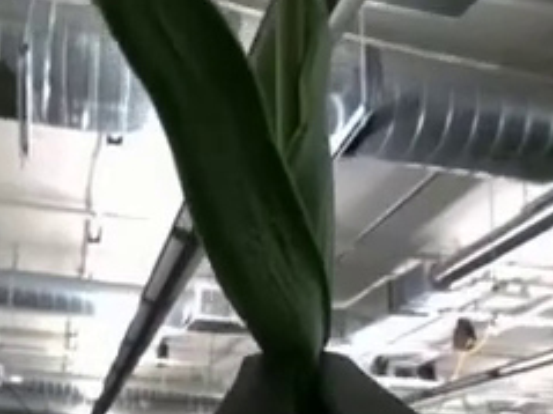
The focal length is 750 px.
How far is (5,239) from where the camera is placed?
15.876 feet

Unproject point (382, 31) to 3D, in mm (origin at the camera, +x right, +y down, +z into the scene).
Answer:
(402, -671, 2985)

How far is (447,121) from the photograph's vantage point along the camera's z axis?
3.097m

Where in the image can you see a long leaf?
(183, 89)

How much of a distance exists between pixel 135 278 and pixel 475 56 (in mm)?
3029

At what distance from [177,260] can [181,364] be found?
2.270 m

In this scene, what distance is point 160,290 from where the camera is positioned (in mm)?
3868

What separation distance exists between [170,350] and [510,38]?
3.488 metres

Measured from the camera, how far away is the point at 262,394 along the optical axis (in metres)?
0.088

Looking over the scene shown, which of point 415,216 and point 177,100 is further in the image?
point 415,216

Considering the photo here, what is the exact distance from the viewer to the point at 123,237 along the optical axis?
4.802 m

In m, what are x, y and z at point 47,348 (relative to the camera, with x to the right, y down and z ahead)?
(-1.699, 1.043, 5.394)

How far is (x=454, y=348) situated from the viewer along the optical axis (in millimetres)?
5768

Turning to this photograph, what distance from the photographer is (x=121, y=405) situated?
531.6 cm

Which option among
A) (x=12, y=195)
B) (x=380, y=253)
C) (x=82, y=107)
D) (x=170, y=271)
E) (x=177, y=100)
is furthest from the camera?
(x=380, y=253)

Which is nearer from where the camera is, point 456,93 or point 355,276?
point 456,93

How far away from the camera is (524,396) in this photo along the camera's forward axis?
5742 millimetres

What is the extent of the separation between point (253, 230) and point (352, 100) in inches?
114.25
